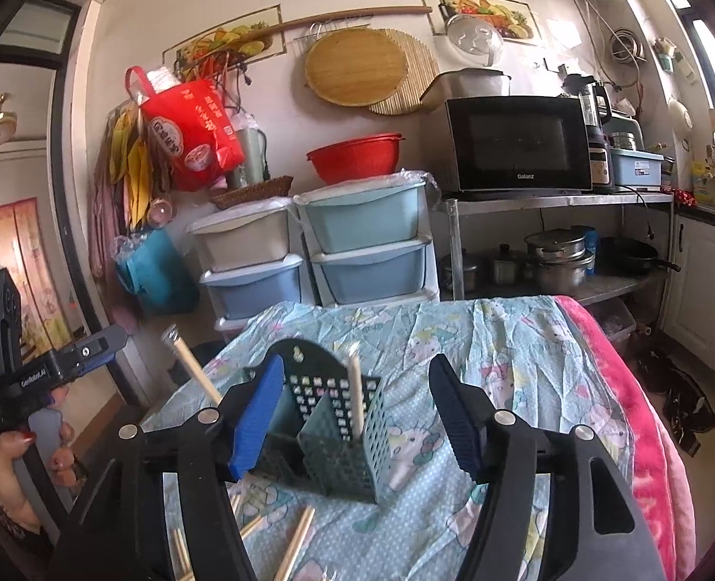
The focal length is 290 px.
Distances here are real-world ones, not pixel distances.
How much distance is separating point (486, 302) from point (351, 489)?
1.609ft

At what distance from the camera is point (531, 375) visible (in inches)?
14.31

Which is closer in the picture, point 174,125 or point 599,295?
point 174,125

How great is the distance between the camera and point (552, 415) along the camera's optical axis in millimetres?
282

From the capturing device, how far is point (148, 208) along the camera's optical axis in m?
0.938

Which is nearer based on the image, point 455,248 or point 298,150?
point 455,248

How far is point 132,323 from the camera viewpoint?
109.7 cm

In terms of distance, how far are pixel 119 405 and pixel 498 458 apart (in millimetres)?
2090

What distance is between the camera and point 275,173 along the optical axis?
39.79 inches

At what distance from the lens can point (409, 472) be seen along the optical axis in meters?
0.273

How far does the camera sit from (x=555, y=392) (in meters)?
0.318

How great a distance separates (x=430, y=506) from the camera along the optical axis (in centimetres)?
22.7

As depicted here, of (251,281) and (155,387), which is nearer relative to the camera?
(251,281)

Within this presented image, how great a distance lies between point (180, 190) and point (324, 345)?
93.2 centimetres

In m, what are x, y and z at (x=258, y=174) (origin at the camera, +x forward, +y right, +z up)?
(0.970, -0.364, 0.424)

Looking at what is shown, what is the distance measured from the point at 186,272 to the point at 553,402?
128.8 centimetres

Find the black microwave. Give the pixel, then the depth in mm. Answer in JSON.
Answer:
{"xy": [518, 143], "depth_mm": 592}

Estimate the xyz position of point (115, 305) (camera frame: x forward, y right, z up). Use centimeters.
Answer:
(102.4, -113.3, -7.7)
